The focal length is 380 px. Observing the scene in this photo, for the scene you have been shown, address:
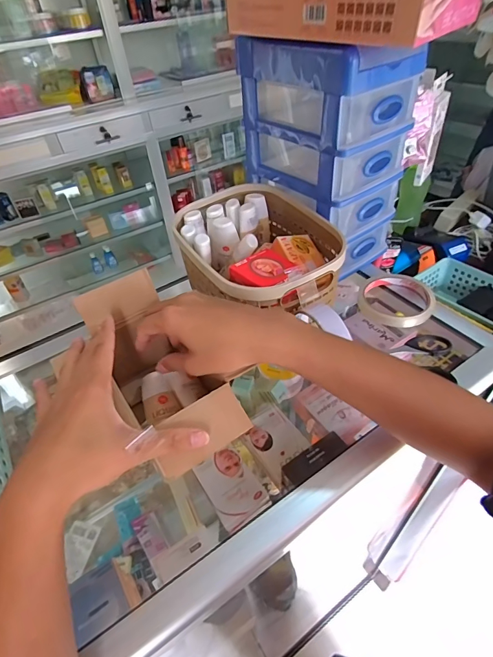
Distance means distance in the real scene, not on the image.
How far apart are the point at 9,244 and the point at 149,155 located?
700 millimetres

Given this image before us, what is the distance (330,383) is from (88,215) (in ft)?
5.567

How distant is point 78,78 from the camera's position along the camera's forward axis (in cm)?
153.5

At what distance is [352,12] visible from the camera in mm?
317

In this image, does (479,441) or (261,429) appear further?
(261,429)

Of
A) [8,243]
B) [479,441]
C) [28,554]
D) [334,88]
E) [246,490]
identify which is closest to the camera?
[28,554]

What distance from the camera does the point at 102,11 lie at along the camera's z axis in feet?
4.446

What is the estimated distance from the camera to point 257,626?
107.8 centimetres

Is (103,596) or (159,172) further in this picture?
(159,172)

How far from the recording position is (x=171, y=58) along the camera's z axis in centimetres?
179.8

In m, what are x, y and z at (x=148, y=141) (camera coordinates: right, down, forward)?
(-0.406, -0.776, 1.562)

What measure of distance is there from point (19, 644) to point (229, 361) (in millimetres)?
212

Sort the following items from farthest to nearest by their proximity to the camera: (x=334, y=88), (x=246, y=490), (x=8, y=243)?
1. (x=8, y=243)
2. (x=246, y=490)
3. (x=334, y=88)

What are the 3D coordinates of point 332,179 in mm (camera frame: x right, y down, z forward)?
(97, -169, 427)

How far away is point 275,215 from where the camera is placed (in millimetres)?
528

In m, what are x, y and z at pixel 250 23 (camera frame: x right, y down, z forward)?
(0.004, -0.308, 0.381)

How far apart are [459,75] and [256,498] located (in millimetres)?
2617

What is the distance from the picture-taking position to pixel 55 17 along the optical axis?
1353mm

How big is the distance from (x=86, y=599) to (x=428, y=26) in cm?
60.4

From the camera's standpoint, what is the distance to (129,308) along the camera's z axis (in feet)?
1.253

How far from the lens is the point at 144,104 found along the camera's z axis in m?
1.529

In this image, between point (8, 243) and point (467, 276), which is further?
point (8, 243)

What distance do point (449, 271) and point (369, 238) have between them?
15.69 inches
